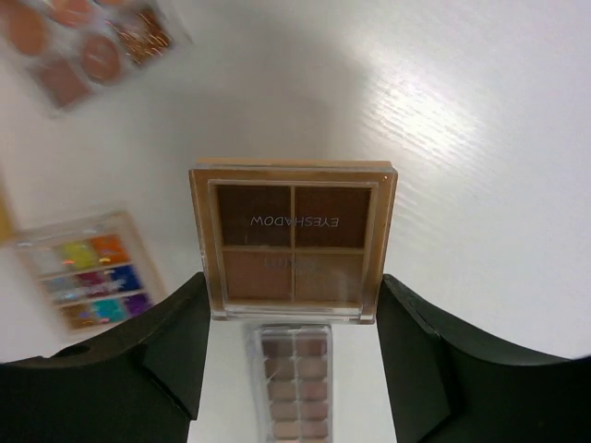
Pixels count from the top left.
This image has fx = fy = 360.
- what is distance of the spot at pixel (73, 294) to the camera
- about 0.213 metres
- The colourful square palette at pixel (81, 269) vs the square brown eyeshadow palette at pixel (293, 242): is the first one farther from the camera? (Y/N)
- Y
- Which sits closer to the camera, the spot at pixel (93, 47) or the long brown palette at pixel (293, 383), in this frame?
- the spot at pixel (93, 47)
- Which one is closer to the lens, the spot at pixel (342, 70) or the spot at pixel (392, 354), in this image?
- the spot at pixel (392, 354)
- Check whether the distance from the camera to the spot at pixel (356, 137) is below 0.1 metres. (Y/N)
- N
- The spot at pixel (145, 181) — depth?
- about 0.184 metres
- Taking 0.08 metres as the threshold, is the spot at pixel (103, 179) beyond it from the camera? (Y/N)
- Y
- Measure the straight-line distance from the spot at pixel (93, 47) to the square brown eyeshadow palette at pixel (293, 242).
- about 0.122 metres
